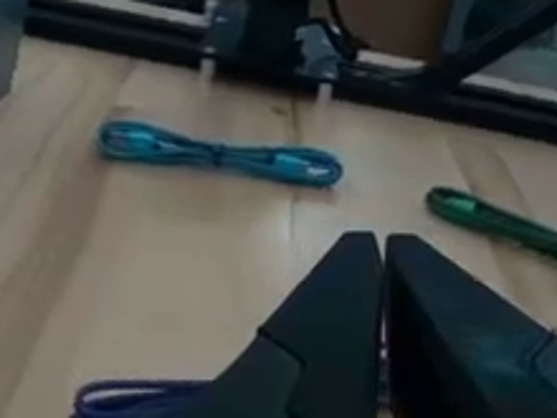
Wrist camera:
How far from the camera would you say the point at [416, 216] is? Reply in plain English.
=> The point at [416, 216] sits about 56.8 cm away.
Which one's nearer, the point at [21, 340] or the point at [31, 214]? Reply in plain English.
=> I'd say the point at [21, 340].
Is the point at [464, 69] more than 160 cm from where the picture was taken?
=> No.
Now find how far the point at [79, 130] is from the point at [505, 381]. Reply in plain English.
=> Close to 53.9 cm.
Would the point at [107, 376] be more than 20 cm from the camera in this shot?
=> Yes.
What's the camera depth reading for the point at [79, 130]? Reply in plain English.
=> Depth: 57.9 cm.
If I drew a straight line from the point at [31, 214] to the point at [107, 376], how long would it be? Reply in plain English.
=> They're about 13.9 cm apart.
